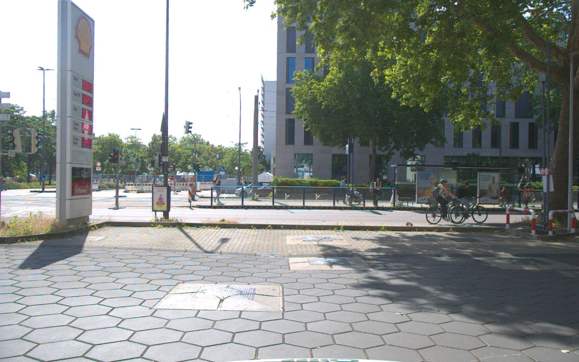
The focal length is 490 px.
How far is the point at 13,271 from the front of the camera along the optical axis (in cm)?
780

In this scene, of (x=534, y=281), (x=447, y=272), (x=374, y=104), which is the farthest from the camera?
(x=374, y=104)

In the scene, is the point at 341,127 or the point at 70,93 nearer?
the point at 70,93

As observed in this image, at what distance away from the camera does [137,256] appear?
963cm

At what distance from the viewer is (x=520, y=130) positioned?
65251 mm

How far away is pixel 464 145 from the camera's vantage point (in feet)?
214

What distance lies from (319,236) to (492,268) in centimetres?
518

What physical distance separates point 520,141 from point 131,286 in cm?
6697

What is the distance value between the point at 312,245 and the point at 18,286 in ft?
21.7

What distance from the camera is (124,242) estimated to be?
11236mm

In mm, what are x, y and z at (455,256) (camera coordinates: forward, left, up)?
(10671, -3541, -1647)

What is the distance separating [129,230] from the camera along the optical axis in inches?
538

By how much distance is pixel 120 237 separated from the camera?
1215cm

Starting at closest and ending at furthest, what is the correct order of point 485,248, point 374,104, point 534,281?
point 534,281
point 485,248
point 374,104

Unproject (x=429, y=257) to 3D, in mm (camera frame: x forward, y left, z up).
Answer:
(10317, -2870, -1607)

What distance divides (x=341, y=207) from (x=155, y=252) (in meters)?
18.9

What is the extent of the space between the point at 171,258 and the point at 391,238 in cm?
611

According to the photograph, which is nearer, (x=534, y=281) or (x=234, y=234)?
(x=534, y=281)

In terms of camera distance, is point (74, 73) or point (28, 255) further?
point (74, 73)

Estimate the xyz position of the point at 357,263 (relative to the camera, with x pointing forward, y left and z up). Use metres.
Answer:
(9.64, -1.26, -1.61)

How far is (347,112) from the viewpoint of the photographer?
184ft

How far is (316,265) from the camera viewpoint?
916cm

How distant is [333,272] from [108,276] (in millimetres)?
3759
